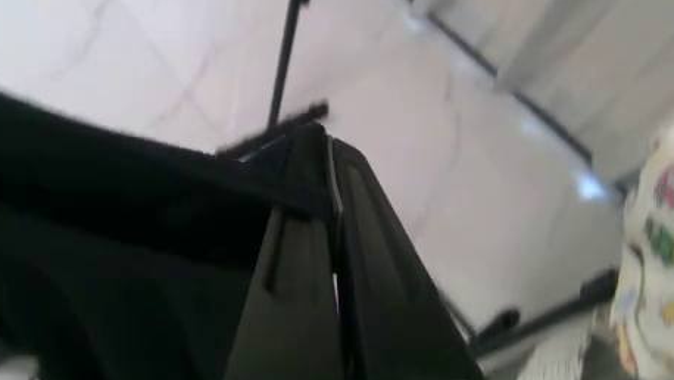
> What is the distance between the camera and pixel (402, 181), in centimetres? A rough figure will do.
132 cm
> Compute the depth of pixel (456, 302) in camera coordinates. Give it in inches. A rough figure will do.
46 in
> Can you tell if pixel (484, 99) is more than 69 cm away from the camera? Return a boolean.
true
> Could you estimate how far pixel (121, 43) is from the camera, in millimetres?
1338 mm
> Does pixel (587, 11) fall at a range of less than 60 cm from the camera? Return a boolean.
false
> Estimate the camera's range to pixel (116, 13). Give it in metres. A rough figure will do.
1.39 m
